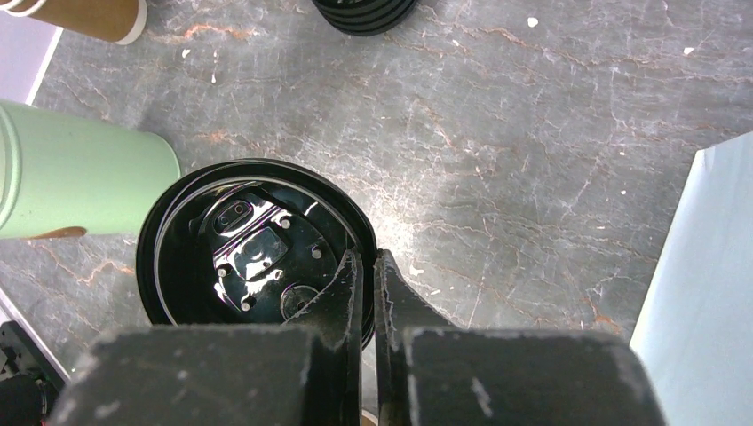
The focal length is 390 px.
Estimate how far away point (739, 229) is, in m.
0.180
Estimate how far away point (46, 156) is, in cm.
27.7
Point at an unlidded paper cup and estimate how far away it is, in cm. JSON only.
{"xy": [90, 170], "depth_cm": 30.6}
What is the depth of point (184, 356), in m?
0.032
